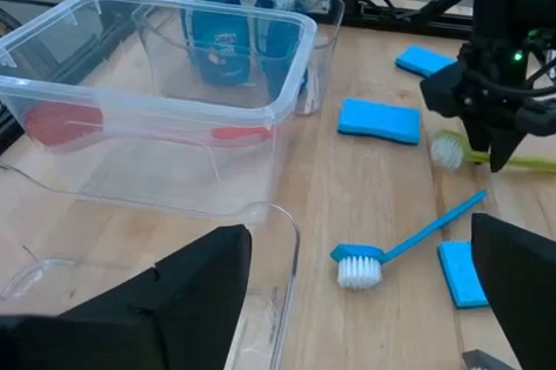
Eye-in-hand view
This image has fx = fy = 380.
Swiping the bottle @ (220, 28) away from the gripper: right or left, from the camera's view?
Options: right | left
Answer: left
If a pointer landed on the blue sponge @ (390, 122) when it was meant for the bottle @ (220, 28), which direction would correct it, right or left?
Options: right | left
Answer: left
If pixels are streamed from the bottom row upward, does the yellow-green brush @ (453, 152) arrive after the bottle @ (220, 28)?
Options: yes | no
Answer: no
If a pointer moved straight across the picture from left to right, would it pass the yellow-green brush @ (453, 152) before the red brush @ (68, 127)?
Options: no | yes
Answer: no
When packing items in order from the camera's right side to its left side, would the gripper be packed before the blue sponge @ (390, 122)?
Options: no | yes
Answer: no
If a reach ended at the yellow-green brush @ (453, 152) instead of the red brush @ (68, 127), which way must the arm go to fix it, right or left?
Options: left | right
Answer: left
